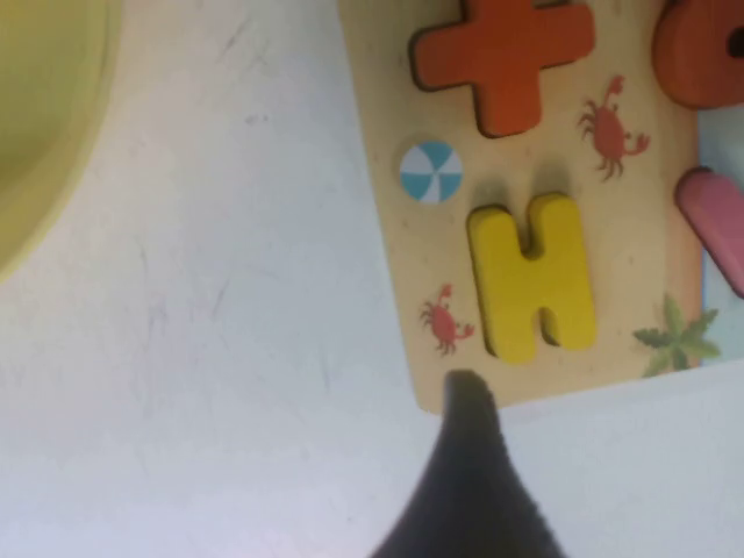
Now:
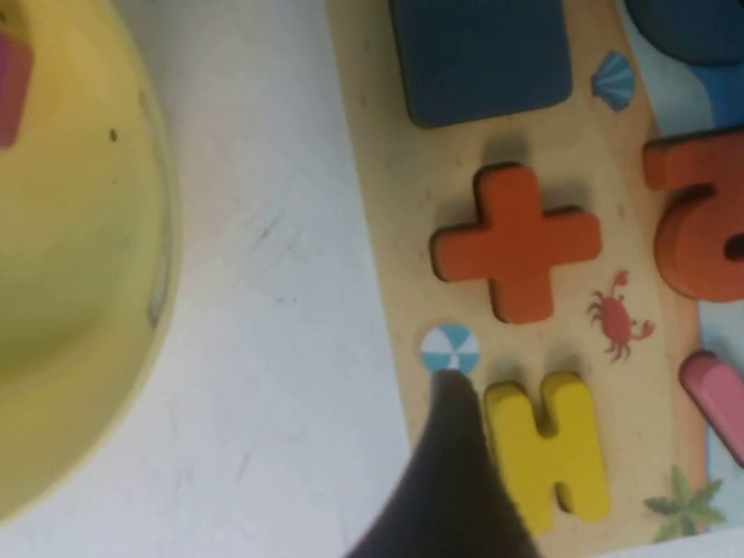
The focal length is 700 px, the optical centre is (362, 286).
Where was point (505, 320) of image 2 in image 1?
[489, 134]
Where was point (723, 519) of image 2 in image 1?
[717, 352]
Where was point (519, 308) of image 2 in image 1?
[504, 118]
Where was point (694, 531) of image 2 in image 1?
[686, 365]
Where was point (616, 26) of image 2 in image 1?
out of view
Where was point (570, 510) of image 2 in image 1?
[554, 339]
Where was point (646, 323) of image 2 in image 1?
[641, 136]
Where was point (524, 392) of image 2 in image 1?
[509, 213]
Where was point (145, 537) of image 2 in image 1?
[118, 372]
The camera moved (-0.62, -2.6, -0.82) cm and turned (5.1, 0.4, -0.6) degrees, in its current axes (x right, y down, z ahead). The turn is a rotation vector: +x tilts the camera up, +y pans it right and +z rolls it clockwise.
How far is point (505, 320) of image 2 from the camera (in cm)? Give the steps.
Same point in image 1: (489, 134)
Lens distortion: small
With the camera's turn undone = (489, 134) rotated by (-5.1, -0.4, 0.6) degrees = (483, 200)
Parallax in y = 200 - 320 = -120 px
Pixels from centre = 200 - 286 = -86 px
Depth = (focal length × move down - pixels from centre × move ahead) / parallax = (700 × (-2.6) - (-86) × (-0.82)) / (-120) = (-1820 - 70.52) / (-120) = -1890.52 / (-120) = 15.8 cm
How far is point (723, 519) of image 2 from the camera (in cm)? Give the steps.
Same point in image 1: (717, 352)
Lens distortion: small
With the camera's turn undone = (717, 352) rotated by (-5.1, -0.4, 0.6) degrees = (714, 419)
Parallax in y = 419 - 519 = -100 px
Pixels from centre = 419 - 286 = 133 px
Depth = (focal length × move down - pixels from centre × move ahead) / parallax = (700 × (-2.6) - 133 × (-0.82)) / (-100) = (-1820 - (-109.06)) / (-100) = -1710.94 / (-100) = 17.1 cm
